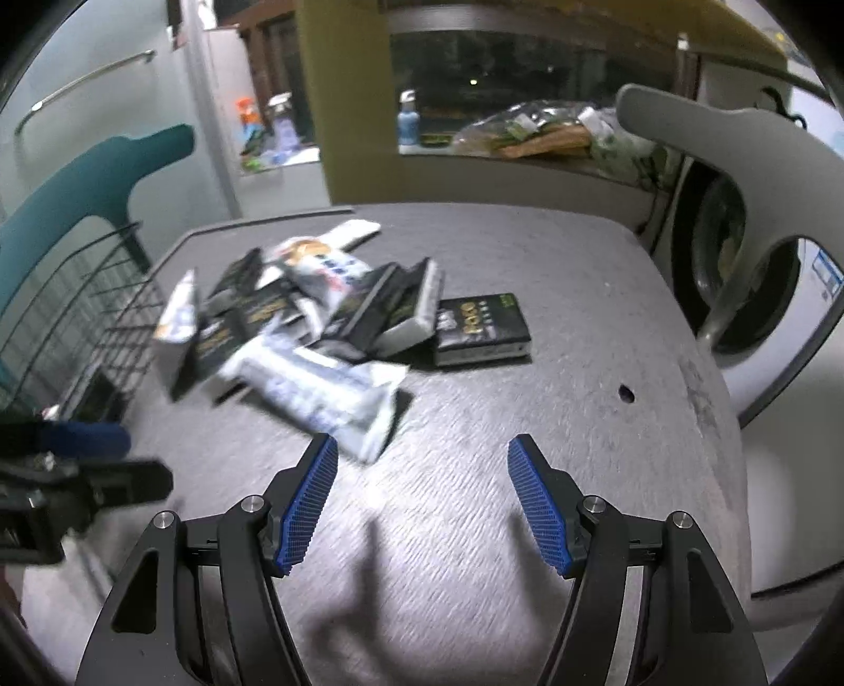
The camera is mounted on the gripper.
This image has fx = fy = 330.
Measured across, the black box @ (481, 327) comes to 0.063 meters.
